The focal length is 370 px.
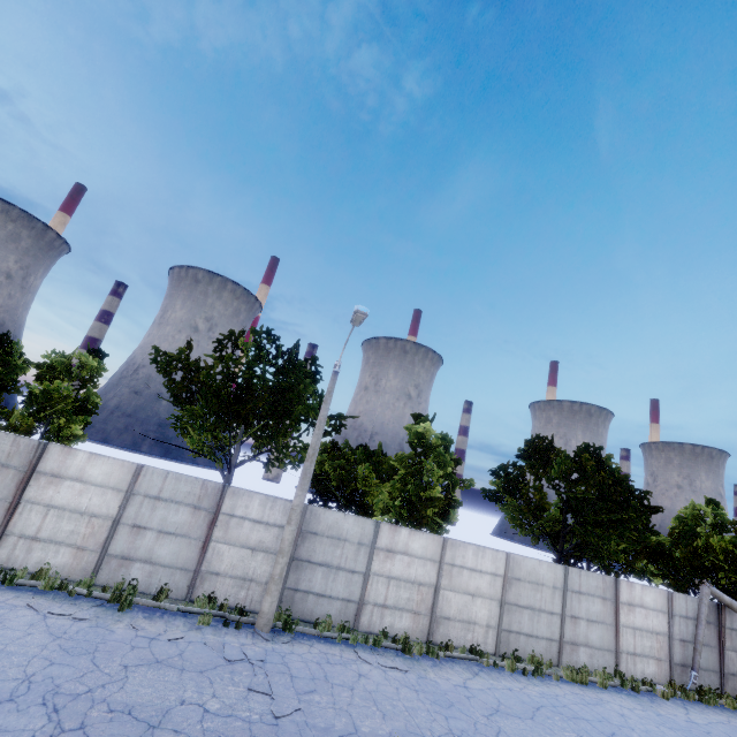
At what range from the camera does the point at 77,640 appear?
334 inches

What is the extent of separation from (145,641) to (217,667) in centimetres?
195

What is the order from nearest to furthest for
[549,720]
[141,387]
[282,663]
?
[282,663], [549,720], [141,387]

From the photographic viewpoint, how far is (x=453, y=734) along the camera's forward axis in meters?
8.63

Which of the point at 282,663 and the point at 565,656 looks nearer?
the point at 282,663

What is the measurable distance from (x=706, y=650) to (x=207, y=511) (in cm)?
2270

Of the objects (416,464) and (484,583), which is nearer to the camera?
(484,583)

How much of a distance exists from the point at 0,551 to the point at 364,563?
11.3 metres

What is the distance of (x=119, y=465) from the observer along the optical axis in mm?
12352

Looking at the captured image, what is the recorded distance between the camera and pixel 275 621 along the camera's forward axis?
12.1 m

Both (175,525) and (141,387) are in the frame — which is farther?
(141,387)

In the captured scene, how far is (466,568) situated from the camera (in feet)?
48.2

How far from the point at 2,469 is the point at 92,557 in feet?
12.8

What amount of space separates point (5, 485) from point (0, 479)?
0.23 meters

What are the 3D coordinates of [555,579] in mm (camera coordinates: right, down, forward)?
(7919, 8942, 15594)

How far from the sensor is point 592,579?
639 inches

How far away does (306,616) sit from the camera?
42.0 ft

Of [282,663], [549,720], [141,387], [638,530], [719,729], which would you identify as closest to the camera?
[282,663]

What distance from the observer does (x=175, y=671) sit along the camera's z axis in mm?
8289

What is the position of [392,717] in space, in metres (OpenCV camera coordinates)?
(0.55, 8.20, 8.65)

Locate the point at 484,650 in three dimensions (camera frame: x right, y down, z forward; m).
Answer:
(4.44, 10.81, 14.15)

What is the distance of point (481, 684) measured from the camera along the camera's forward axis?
11.5m

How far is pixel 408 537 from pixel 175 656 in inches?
326
